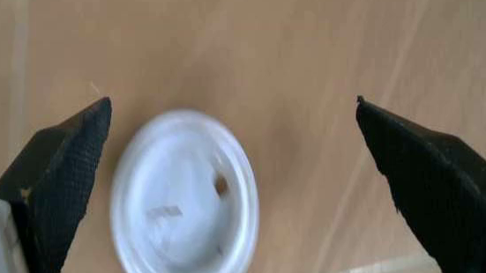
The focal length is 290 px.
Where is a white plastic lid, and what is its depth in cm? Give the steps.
Pixel: (184, 203)
Edges: (110, 202), (257, 202)
Apparent size = 257 - 110 = 147 px
Physical size ~ 10.5 cm
Depth = focal length * physical size / apparent size = 290 * 10.5 / 147 = 20.7 cm
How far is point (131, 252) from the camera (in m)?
0.19
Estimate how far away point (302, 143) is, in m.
0.22
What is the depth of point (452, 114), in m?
0.24
